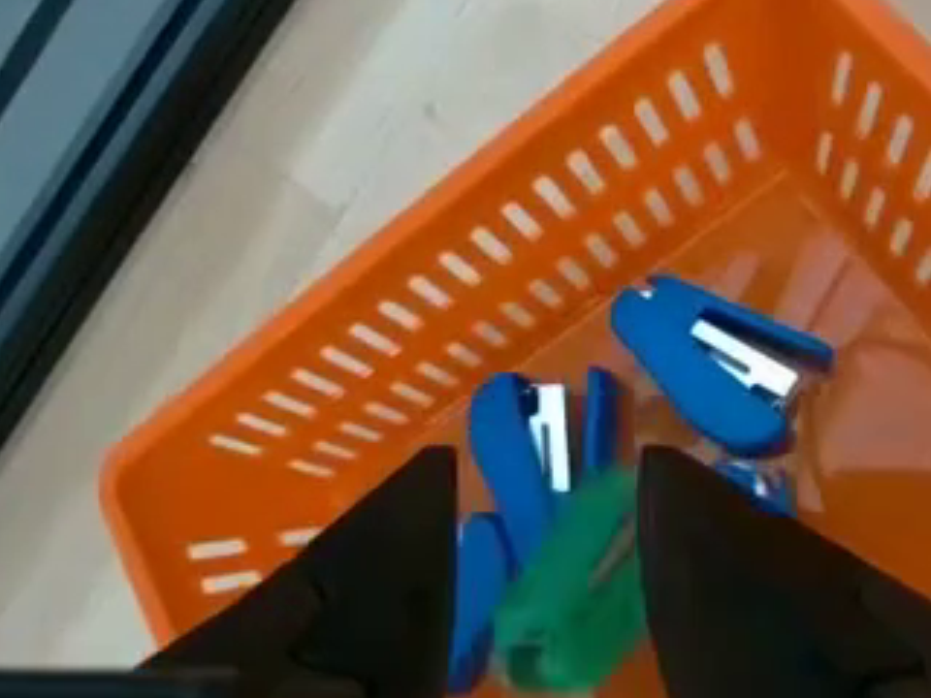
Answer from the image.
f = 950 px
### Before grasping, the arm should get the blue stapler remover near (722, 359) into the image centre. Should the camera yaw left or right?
Right

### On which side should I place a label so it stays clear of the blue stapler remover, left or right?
Left

